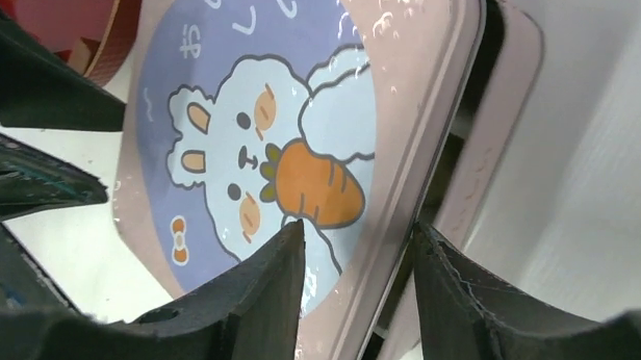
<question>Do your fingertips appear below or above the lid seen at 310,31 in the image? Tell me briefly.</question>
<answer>The fingertips appear below the lid seen at 310,31 in the image.</answer>
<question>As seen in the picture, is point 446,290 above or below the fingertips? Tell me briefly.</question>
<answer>Point 446,290 appears below the fingertips in the picture.</answer>
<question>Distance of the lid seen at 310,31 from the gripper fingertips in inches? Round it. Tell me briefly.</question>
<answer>3 inches from the fingertips.</answer>
